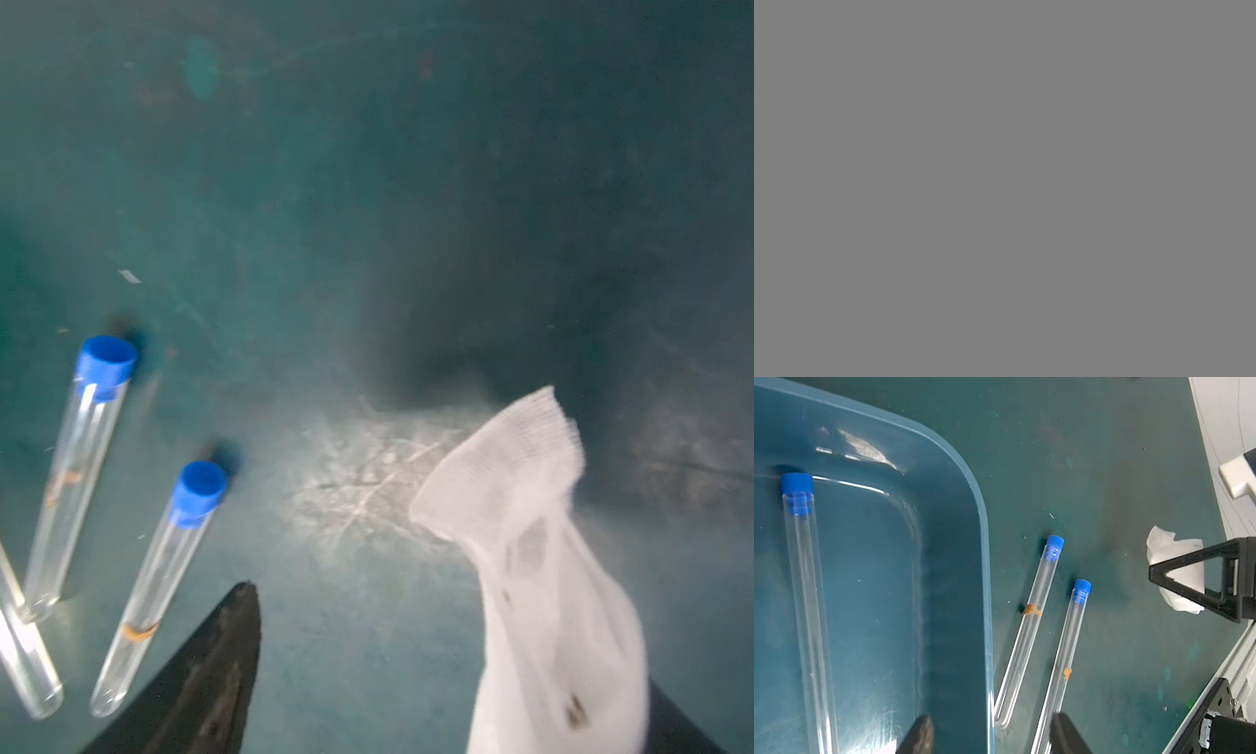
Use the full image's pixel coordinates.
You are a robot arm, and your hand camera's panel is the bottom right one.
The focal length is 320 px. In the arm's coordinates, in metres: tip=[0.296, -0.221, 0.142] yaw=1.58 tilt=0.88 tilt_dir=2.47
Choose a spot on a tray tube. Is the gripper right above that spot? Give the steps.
Tray tube: at (810, 624)
Where the gripper would land: (864, 676)
Error right in the picture ~ -0.032 m
Error up in the picture ~ 0.028 m
Picture right, in the arm's axes = (cos(yaw), sin(yaw)) = (cos(1.58), sin(1.58)) = (-0.009, 1.000)
Picture up, in the arm's axes = (-sin(yaw), cos(yaw)) = (-1.000, -0.009)
Move = error right * picture right + error up * picture up = -0.032 * (-0.009, 1.000) + 0.028 * (-1.000, -0.009) = (-0.028, -0.032) m
New position = tip + move = (0.296, -0.221) + (-0.028, -0.032) = (0.268, -0.253) m
Distance to move = sqrt((-0.028)**2 + (-0.032)**2) = 0.043 m
Lined up (within 0.02 m)? 0.043 >= 0.02, so no
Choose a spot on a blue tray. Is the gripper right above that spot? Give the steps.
Blue tray: at (982, 575)
Where the gripper would land: (864, 676)
Error right in the picture ~ 0.040 m
Error up in the picture ~ 0.054 m
Picture right, in the arm's axes = (cos(yaw), sin(yaw)) = (cos(1.58), sin(1.58)) = (-0.009, 1.000)
Picture up, in the arm's axes = (-sin(yaw), cos(yaw)) = (-1.000, -0.009)
Move = error right * picture right + error up * picture up = 0.040 * (-0.009, 1.000) + 0.054 * (-1.000, -0.009) = (-0.054, 0.040) m
New position = tip + move = (0.296, -0.221) + (-0.054, 0.040) = (0.242, -0.181) m
Distance to move = sqrt((-0.054)**2 + 0.040**2) = 0.067 m
Lined up (within 0.02 m)? 0.067 >= 0.02, so no
